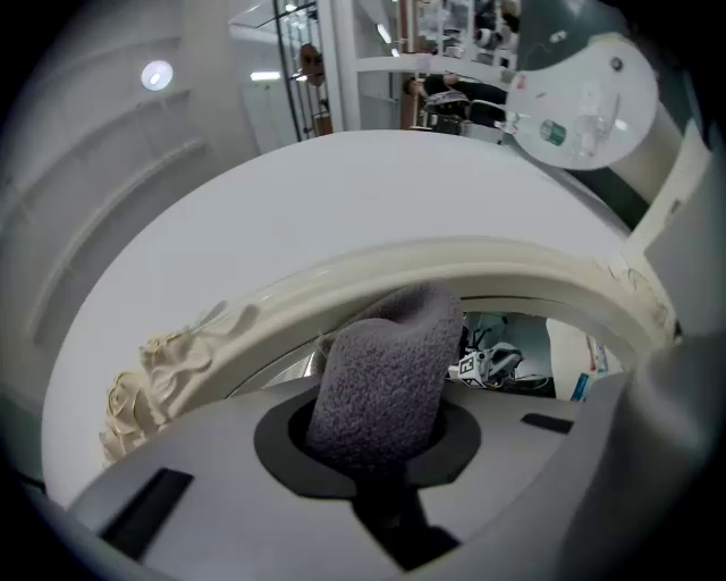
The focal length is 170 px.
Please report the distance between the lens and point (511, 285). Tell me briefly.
11.7 centimeters from the camera.
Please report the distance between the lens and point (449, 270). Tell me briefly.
11.3 centimeters from the camera.
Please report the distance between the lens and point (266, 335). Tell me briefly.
9.6 centimeters from the camera.
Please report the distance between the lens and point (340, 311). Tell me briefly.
11.0 centimeters from the camera.
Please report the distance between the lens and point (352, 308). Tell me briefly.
11.1 centimeters from the camera.
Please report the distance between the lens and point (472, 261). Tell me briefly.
11.5 centimeters from the camera.
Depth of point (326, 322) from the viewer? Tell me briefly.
Looks like 11.1 centimeters.
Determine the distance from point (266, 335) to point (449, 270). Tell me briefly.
Looks like 12.9 centimeters.
